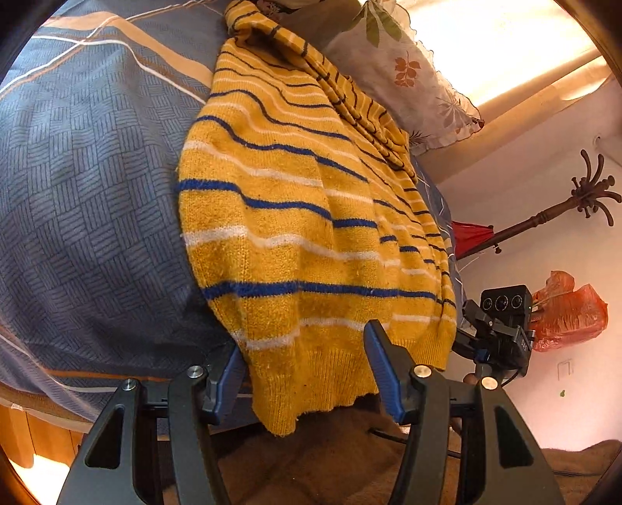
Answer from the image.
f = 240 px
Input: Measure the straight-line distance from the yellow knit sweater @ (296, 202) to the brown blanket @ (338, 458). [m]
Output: Just about 0.198 m.
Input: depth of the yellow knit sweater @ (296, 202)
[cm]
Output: I'd say 11.3 cm.
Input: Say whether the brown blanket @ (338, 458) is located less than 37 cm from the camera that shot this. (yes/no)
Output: Yes
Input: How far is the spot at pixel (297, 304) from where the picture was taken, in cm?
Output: I'd estimate 10.0 cm.
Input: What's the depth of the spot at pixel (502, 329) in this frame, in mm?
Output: Around 177 mm.
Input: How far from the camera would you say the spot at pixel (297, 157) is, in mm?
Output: The depth is 125 mm.
